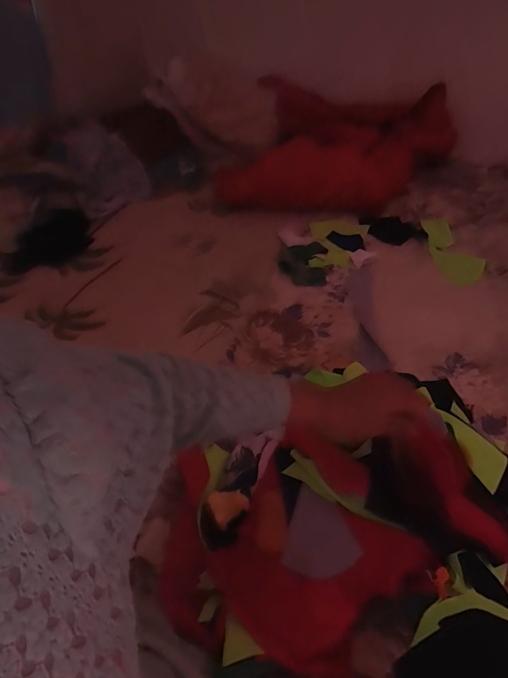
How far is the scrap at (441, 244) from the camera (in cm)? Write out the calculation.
Opposite edges: (421, 220), (479, 280)
Real size: about 21.9 cm
Apparent size = sqrt((479 - 421)^2 + (280 - 220)^2) = 83 px
Focal length: about 380 px
Distance from the camera = focal length * real size / apparent size = 380 * 21.9 / 83 = 100.3 cm
